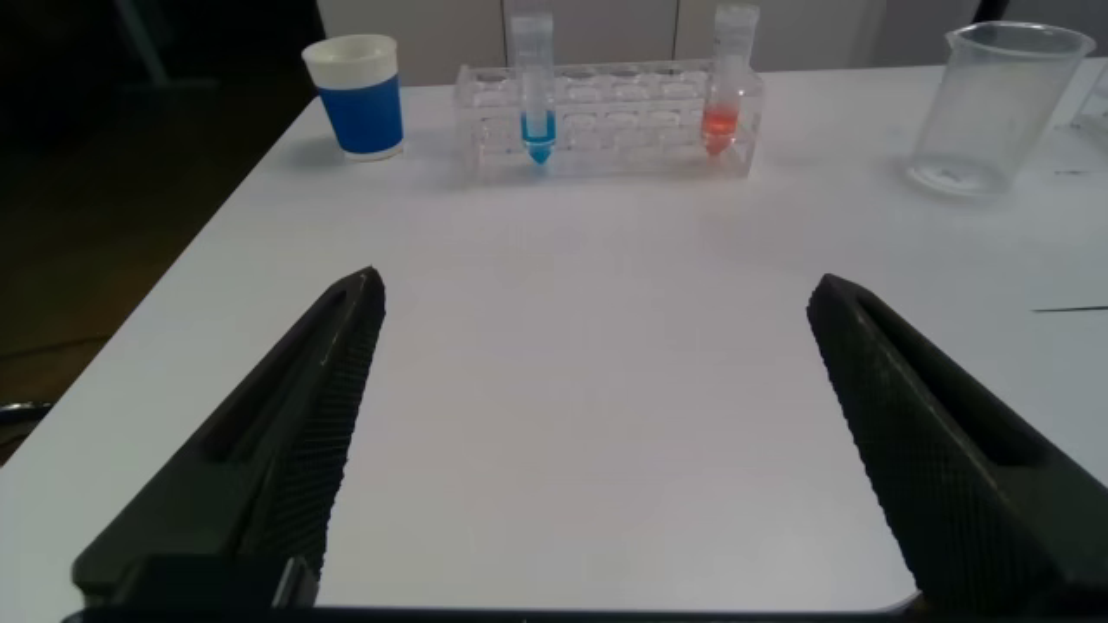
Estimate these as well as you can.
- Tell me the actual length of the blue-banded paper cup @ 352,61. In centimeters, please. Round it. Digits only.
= 11
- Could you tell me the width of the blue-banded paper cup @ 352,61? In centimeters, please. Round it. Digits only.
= 6
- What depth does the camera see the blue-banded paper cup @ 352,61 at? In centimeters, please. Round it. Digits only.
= 44
